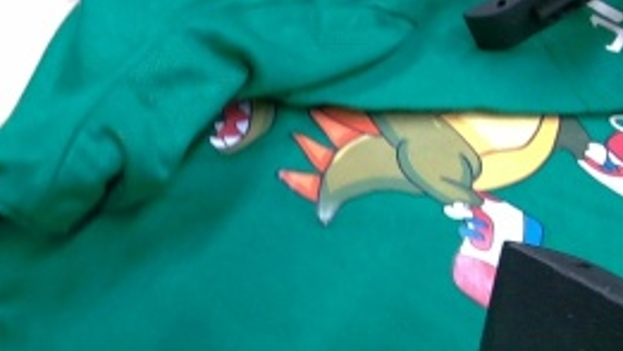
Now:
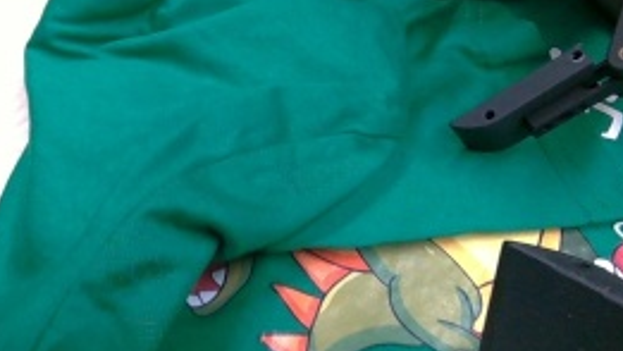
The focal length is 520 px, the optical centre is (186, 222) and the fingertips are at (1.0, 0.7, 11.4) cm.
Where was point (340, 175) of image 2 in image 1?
[359, 44]
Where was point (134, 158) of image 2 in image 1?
out of view
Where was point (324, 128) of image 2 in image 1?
[348, 0]
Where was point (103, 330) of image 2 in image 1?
[144, 118]
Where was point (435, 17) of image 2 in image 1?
out of view
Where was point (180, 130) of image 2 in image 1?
out of view
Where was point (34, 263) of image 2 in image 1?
[81, 79]
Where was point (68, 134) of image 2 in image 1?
out of view
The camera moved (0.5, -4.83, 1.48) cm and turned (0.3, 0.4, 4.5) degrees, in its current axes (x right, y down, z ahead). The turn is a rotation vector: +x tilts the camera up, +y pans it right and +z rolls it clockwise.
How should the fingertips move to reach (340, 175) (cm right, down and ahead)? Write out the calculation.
Same point in image 1: (359, 44)
Lens distortion: small
Corrected for the turn = (359, 44) rotated by (-0.3, -0.4, -4.5) degrees = (340, 35)
Parallax in y = 35 − 175 = -140 px
Pixels from centre = 35 − 222 = -187 px
Depth = (focal length × move down − pixels from centre × move ahead) ÷ parallax = (520 × (-4.83) − (-187) × 1.48) ÷ (-140) = (-2511.6 − (-276.76)) ÷ (-140) = -2234.84 ÷ (-140) = 16.0 cm
Right of the camera = (x − centre x) × depth ÷ focal length = (340 − 186) × 16.0 ÷ 520 = 4.7 cm
Down from the camera = (y − centre y) × depth ÷ focal length = (175 − 222) × 16.0 ÷ 520 = -1.4 cm
Offset = (right, down, depth) − fingertips = (4.7, -1.4, 16.0) − (1.0, 0.7, 11.4) = (3.7, -2.1, 4.6) cm
Between the fingers? no
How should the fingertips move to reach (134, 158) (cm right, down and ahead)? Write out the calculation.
Same point in image 1: out of view, so can't triangulate
Depth ≈ 13.6 cm
Right of the camera = (x − centre x) × depth ÷ focal length = (134 − 186) × 13.6 ÷ 520 = -1.4 cm
Down from the camera = (y − centre y) × depth ÷ focal length = (158 − 222) × 13.6 ÷ 520 = -1.7 cm
Offset = (right, down, depth) − fingertips = (-1.4, -1.7, 13.6) − (1.0, 0.7, 11.4) = (-2.4, -2.4, 2.2) cm
Between the fingers? no
